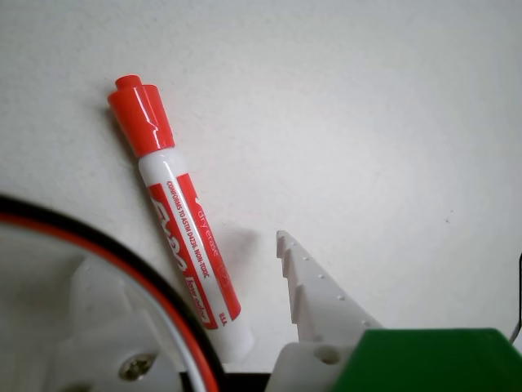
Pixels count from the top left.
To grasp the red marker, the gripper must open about 2 centimetres.
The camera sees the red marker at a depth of 13 centimetres.
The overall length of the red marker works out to 15 centimetres.
